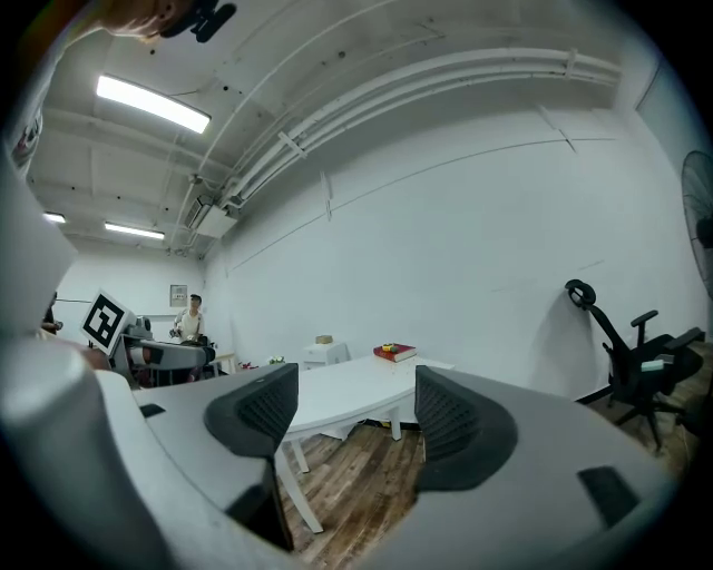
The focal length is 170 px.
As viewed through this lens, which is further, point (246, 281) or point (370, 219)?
point (246, 281)

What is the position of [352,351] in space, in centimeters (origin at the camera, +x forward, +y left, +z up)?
(148.9, 4.6, -61.7)

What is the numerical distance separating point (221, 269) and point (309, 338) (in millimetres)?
2901

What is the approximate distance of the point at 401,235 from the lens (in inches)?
53.13

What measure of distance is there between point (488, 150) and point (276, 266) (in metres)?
2.612

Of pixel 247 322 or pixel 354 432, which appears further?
pixel 247 322

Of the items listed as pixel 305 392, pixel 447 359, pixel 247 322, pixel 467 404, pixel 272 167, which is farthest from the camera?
pixel 247 322

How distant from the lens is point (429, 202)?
1255 mm

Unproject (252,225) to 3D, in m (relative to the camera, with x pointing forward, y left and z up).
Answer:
(2.501, 1.783, 1.001)

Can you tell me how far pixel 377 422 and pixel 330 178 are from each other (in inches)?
104.01

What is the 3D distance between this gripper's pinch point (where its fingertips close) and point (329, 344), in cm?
141.9

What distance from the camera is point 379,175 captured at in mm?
1488

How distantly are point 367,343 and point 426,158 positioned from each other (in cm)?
177.3

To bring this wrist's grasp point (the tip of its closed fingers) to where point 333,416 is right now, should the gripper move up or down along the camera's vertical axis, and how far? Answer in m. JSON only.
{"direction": "down", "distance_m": 0.416}

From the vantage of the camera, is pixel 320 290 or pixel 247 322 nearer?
pixel 320 290

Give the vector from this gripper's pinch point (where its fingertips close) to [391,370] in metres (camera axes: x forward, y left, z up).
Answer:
(0.760, -0.196, -0.424)

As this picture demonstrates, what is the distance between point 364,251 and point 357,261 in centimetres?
11.6

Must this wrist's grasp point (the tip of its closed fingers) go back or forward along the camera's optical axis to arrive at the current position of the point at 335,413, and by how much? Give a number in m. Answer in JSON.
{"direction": "forward", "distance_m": 0.412}

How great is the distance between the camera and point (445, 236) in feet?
3.893

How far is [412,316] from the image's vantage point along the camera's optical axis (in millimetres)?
1263

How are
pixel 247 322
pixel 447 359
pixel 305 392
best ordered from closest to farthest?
1. pixel 305 392
2. pixel 447 359
3. pixel 247 322

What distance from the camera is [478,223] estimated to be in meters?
1.071

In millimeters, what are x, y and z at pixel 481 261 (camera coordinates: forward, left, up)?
(1053, -899, 169)

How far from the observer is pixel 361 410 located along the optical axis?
542mm

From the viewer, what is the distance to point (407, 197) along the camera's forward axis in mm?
1346

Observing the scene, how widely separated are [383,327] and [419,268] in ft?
1.837

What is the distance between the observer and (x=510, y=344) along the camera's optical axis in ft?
2.997
